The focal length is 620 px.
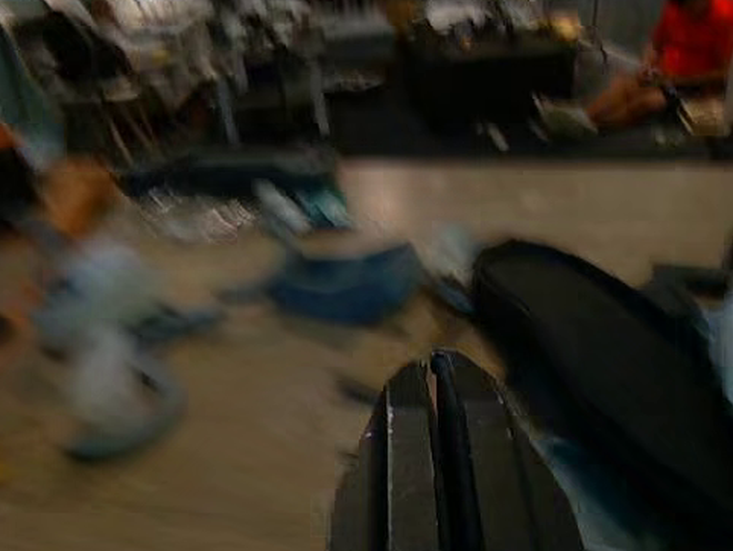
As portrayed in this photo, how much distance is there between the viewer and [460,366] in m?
0.096

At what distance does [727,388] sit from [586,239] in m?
0.222

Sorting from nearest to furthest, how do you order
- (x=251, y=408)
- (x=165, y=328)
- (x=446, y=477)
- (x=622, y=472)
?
(x=446, y=477), (x=622, y=472), (x=251, y=408), (x=165, y=328)

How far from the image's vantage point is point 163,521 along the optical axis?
0.256 meters

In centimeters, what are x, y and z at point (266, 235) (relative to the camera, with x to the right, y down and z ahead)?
(-7.7, -3.0, 48.1)

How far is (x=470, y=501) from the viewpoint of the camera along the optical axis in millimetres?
73

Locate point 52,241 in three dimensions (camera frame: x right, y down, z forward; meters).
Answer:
(-0.245, -0.026, 0.486)

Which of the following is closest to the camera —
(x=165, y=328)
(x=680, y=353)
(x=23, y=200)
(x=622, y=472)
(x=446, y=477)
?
(x=446, y=477)

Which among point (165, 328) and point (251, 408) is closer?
point (251, 408)

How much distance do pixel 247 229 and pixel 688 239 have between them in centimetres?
32.4

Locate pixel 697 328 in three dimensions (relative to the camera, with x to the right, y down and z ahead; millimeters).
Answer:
(151, 24, 276)

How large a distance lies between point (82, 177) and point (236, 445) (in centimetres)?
36.0

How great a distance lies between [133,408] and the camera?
0.984ft

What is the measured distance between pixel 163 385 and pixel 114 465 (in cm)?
4.5

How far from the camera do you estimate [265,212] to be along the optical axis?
0.505 metres

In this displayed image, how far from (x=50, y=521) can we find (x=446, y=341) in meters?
0.202

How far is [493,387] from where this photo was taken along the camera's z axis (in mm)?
91

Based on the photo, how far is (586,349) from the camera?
0.880ft

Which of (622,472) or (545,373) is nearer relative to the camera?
(622,472)

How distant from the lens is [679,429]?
224 mm

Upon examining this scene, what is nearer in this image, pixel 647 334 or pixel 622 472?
pixel 622 472

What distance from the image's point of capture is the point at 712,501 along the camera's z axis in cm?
19.3

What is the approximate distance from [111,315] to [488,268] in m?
0.210
